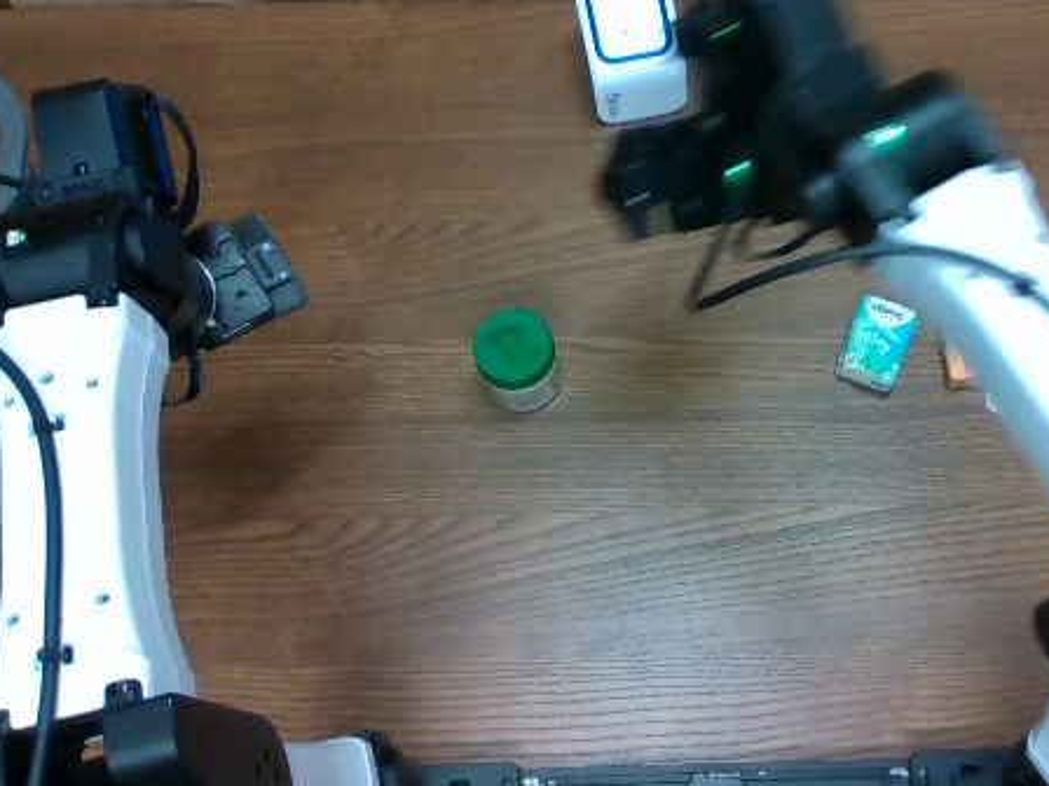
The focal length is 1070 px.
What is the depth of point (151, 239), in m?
0.492
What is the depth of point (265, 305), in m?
0.662
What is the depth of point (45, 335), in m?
0.451
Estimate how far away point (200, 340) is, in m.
0.651
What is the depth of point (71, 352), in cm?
44.8
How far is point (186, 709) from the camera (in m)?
0.395
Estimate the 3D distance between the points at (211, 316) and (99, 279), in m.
0.176
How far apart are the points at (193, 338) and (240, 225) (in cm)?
9.2
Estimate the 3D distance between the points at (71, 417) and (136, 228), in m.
0.096
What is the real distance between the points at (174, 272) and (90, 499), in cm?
13.2
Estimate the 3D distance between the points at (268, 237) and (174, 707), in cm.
37.6
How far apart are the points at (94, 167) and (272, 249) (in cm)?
16.0
